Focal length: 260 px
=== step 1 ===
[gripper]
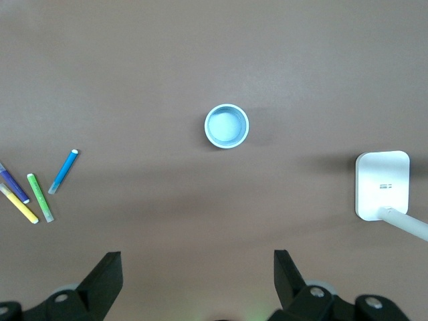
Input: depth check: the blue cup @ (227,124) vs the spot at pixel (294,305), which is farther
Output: The blue cup @ (227,124).
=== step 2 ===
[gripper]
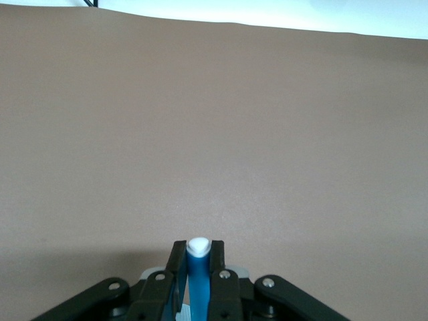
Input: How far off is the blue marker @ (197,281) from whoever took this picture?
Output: 14.8 centimetres.
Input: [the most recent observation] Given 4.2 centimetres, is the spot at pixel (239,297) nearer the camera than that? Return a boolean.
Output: False
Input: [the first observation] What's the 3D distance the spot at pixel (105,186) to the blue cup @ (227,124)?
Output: 34.5 centimetres.
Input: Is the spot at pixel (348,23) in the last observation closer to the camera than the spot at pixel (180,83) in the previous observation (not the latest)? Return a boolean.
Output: True
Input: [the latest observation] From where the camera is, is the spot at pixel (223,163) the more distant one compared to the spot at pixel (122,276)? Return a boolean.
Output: True
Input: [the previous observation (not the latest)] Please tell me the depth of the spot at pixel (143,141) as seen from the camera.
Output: 63.6 centimetres.
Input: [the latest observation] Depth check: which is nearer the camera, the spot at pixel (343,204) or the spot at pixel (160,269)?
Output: The spot at pixel (160,269).
